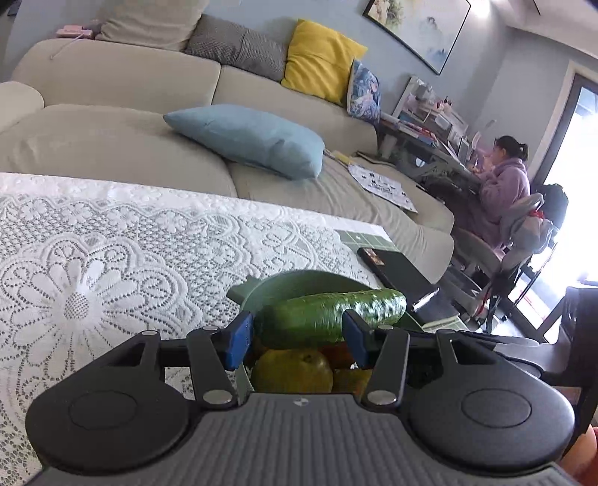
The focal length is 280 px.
Operator: How far into the scene is the green cucumber @ (329, 314), counting from the camera? [cm] Leave out the unit.
Robot: 16.3
Operator: For the yellow-green fruit @ (292, 369) and the green bowl @ (299, 283), which is farther from the camera?
Robot: green bowl
Operator: I'd like to know the distance between the yellow-green fruit @ (292, 369) and the person @ (504, 179). [cm] Leave out the unit.
Robot: 154.6
